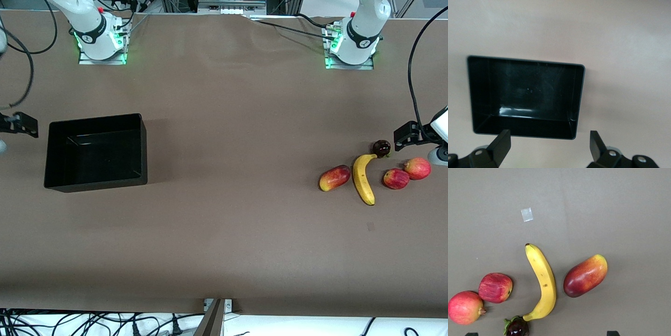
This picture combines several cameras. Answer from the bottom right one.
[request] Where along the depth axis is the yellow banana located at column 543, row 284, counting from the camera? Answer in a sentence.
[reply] The yellow banana located at column 543, row 284 lies at roughly 51.1 centimeters from the camera.
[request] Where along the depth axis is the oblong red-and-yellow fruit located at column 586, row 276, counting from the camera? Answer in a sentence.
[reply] The oblong red-and-yellow fruit located at column 586, row 276 lies at roughly 49.0 centimeters from the camera.
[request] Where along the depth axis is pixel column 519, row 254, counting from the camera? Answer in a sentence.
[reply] Pixel column 519, row 254 lies at roughly 54.2 centimeters from the camera.
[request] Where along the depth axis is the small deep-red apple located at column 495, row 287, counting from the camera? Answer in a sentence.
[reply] The small deep-red apple located at column 495, row 287 lies at roughly 48.7 centimeters from the camera.
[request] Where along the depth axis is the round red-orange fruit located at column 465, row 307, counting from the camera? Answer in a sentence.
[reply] The round red-orange fruit located at column 465, row 307 lies at roughly 48.9 centimeters from the camera.
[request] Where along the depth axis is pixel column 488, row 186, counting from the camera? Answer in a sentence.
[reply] Pixel column 488, row 186 lies at roughly 52.3 centimeters from the camera.
